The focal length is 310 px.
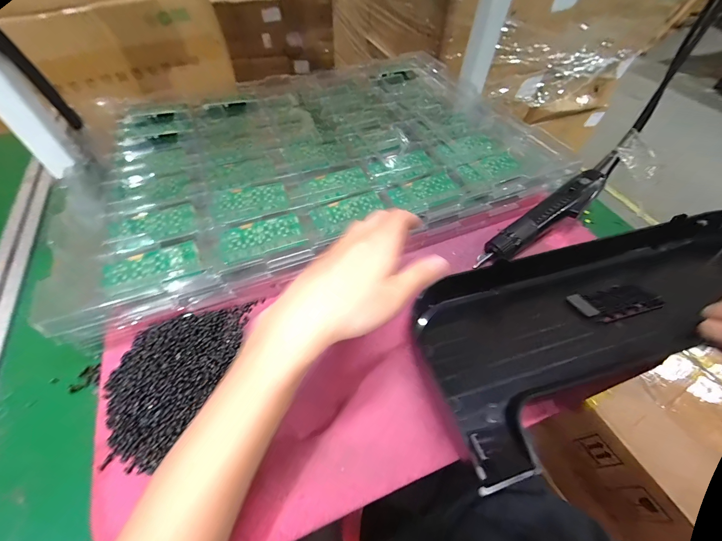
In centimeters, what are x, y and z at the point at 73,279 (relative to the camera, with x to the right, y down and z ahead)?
(-30.1, 1.0, 32.2)

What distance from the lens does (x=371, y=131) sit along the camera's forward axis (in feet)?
1.637

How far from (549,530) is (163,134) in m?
0.749

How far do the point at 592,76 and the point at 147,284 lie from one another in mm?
1643

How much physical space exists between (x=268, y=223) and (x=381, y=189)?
0.513ft

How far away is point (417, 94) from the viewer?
0.574m

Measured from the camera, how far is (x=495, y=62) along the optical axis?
104.4 cm

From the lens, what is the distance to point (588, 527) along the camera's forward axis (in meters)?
0.363

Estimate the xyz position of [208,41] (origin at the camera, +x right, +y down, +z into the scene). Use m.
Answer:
(-0.372, -0.558, 0.750)

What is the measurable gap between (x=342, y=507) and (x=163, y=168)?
476mm

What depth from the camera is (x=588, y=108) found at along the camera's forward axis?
136.7 cm

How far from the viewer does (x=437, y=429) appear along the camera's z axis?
28.8 centimetres

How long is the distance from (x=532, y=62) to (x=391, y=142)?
3.203 ft

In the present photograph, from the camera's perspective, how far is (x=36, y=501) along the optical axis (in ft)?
0.837

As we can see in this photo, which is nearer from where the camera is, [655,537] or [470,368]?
[470,368]

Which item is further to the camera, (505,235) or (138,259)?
(505,235)

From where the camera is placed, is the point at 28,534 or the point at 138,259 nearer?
the point at 28,534

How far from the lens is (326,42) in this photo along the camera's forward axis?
2.057 m

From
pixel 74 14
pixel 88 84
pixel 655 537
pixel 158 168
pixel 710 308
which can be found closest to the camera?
pixel 710 308

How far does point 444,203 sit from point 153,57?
2.615 ft

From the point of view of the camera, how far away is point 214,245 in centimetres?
35.8

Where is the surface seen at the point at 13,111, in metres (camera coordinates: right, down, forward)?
(-0.463, -0.211, 0.409)

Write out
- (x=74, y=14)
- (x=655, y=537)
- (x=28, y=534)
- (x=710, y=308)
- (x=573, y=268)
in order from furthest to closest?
1. (x=74, y=14)
2. (x=655, y=537)
3. (x=573, y=268)
4. (x=710, y=308)
5. (x=28, y=534)
